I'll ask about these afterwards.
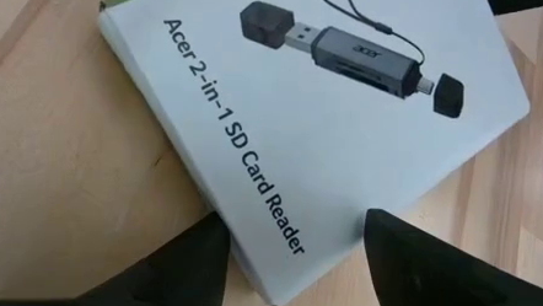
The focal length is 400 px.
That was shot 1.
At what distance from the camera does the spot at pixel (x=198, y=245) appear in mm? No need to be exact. 81 millimetres
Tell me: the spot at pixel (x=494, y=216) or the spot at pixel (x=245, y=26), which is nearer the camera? The spot at pixel (x=245, y=26)
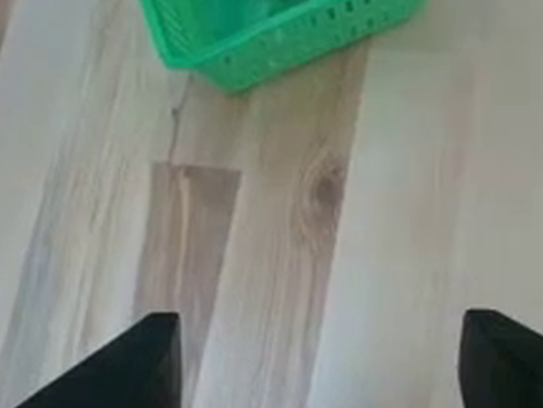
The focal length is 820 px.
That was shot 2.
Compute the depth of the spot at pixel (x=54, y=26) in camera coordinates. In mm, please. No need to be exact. 385 millimetres
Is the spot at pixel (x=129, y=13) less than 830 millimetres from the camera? Yes
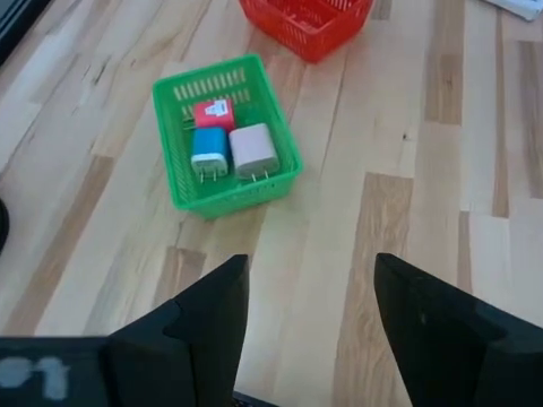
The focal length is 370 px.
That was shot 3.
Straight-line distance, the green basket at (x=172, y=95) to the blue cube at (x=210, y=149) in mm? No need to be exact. 81 millimetres
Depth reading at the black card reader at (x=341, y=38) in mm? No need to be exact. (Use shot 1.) 105 millimetres
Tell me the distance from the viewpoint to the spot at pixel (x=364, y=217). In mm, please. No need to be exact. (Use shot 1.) 107 millimetres
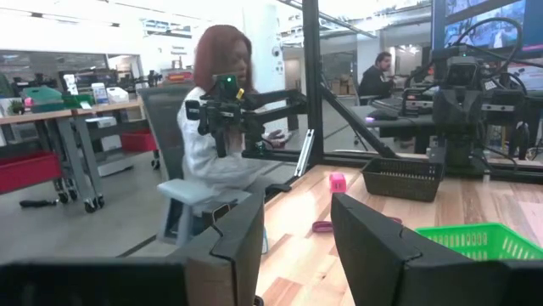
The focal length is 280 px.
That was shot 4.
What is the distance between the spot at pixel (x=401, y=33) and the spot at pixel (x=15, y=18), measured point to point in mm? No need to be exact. 5246 millimetres
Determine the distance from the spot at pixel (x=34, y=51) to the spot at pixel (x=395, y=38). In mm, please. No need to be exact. 5071 millimetres
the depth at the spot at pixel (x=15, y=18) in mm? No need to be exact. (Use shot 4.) 3538 millimetres
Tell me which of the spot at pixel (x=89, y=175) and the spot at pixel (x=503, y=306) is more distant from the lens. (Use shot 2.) The spot at pixel (x=89, y=175)
